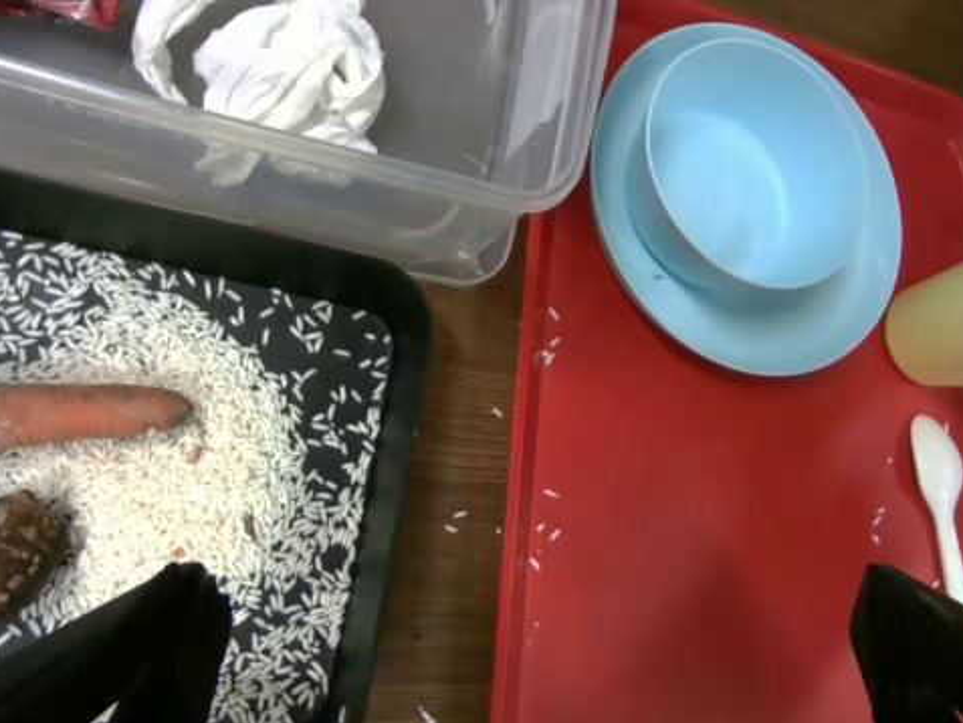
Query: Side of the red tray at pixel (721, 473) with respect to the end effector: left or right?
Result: right
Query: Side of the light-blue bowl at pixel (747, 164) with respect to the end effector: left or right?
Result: right
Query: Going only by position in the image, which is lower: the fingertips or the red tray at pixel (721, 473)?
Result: the fingertips
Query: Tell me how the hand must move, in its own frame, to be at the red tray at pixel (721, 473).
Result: 8.9 cm to the right, then 11.5 cm down, then 19.3 cm forward
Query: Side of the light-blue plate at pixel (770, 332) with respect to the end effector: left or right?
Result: right
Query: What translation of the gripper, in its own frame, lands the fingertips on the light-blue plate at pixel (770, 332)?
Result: 11.9 cm to the right, then 6.0 cm down, then 23.9 cm forward
